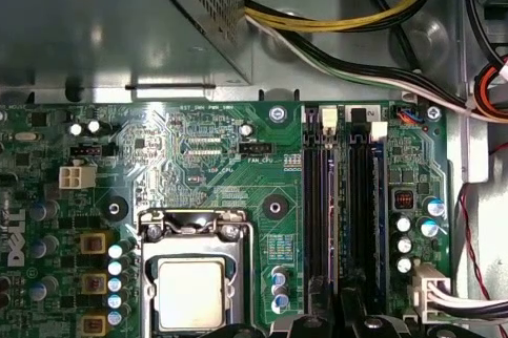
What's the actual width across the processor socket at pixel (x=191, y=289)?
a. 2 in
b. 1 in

b. 1 in

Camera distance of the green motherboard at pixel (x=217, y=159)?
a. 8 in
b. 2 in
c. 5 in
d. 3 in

a. 8 in

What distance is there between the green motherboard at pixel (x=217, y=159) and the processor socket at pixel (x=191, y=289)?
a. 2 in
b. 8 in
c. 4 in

a. 2 in

